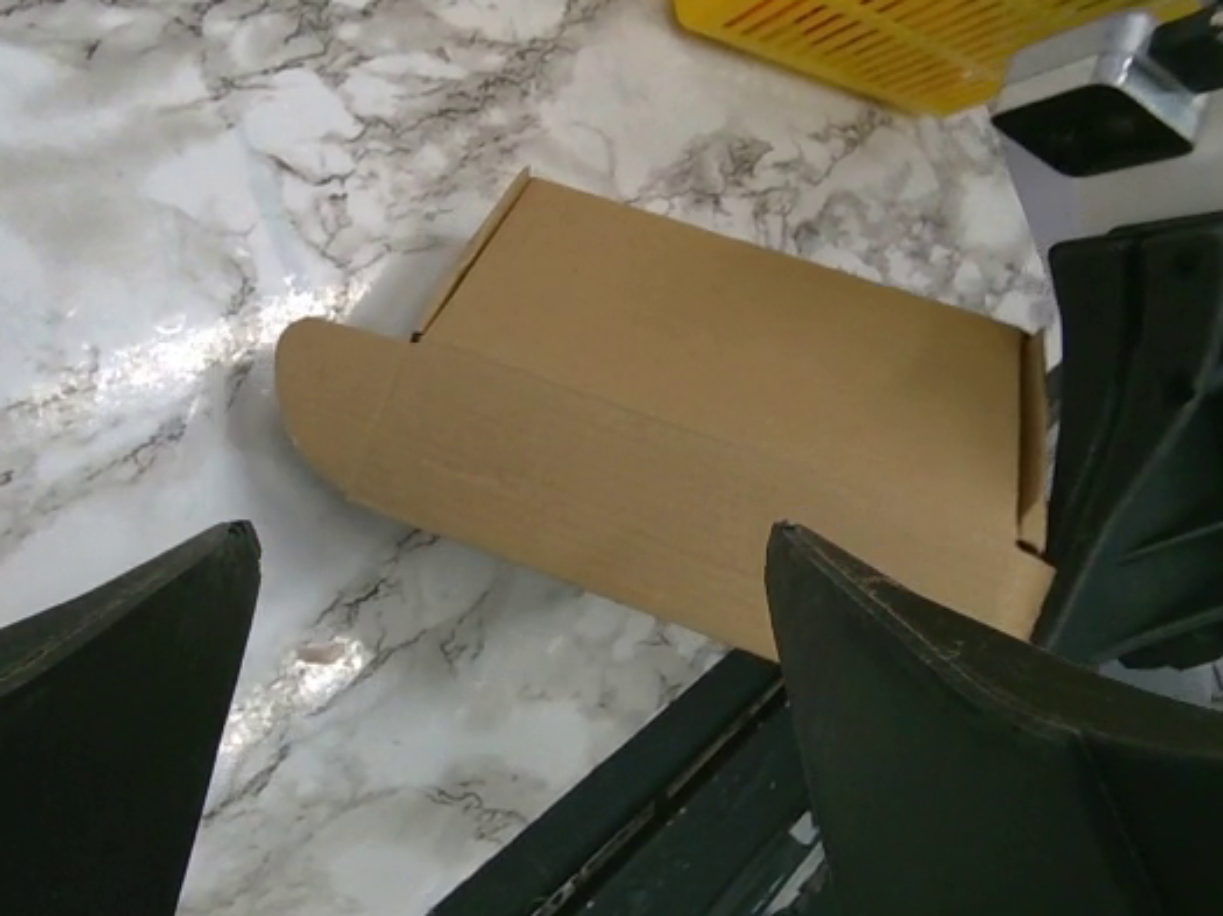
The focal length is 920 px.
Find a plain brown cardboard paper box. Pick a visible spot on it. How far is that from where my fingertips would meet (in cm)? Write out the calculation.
Where the fingertips would meet: at (507, 543), depth ≈ 14.9 cm
Plain brown cardboard paper box: at (625, 392), depth ≈ 25.2 cm
Forward = object depth − fingertip depth = 25.2 − 14.9 = 10.3 cm
Right of the fingertips ≈ 2.8 cm
Down from the fingertips ≈ -2.9 cm
Distance = √(forward² + right² + down²) = √(10.3² + 2.8² + (-2.9)²) = 11.1 cm
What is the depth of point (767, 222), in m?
0.473
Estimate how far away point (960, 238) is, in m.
0.609
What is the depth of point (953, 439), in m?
0.253
